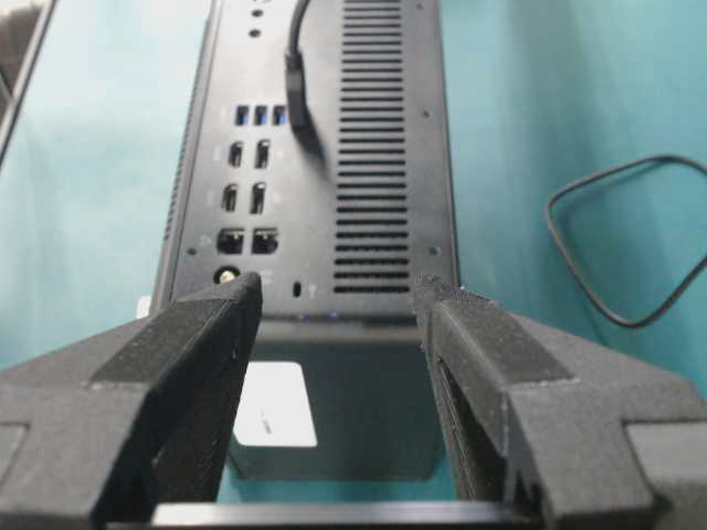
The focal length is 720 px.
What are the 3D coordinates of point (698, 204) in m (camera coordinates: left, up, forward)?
(-0.246, 0.050, 0.506)

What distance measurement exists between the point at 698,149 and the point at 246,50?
1.193 feet

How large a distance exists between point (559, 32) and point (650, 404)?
58.4cm

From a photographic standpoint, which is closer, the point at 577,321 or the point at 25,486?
the point at 25,486

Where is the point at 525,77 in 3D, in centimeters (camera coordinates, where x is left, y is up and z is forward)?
(-14.1, 15.9, 57.6)

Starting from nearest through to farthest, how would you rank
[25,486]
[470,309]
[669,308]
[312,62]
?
[25,486], [470,309], [312,62], [669,308]

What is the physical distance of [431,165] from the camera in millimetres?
300

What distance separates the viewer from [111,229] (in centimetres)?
50.7

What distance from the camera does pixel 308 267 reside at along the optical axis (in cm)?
27.4

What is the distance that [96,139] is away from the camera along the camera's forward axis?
55.2 centimetres

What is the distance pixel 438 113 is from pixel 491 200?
209 millimetres

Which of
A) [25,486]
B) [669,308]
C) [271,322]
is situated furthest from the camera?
[669,308]

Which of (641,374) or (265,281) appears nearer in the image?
(641,374)

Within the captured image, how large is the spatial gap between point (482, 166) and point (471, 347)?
0.443 meters

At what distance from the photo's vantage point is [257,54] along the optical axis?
339 millimetres

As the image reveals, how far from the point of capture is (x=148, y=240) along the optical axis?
50.1 cm

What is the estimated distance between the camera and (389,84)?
1.059 ft

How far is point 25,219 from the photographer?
0.512 meters

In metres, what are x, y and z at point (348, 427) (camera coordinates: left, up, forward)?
(0.000, -0.071, 0.337)

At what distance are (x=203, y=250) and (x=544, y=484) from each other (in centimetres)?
22.5

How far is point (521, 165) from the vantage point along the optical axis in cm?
53.0
